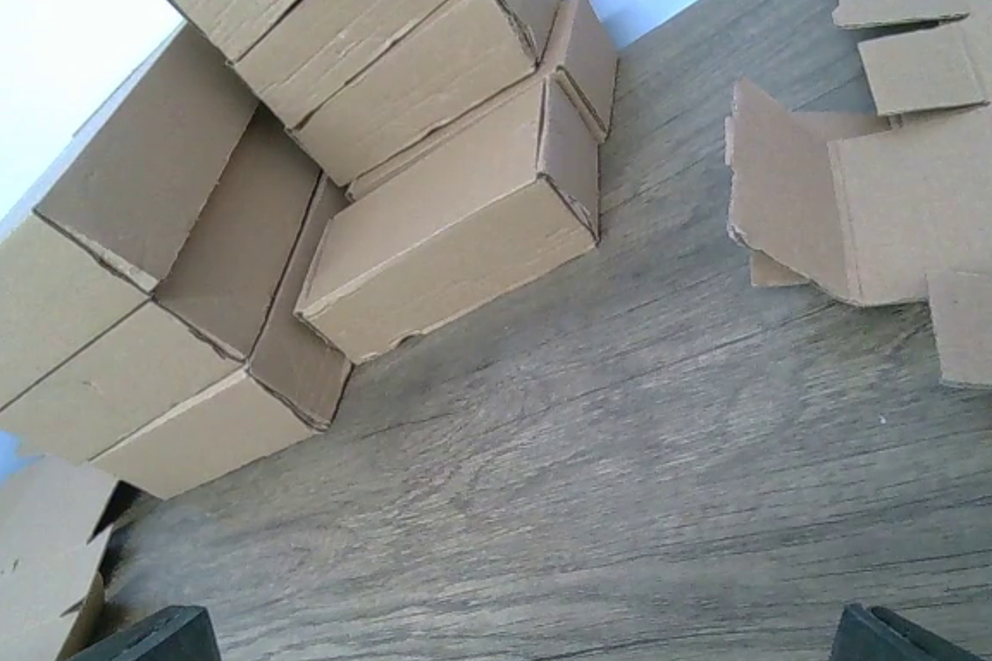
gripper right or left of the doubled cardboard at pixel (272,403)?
Right
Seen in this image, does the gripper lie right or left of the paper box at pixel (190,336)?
Right
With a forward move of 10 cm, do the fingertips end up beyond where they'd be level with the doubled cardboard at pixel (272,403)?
No
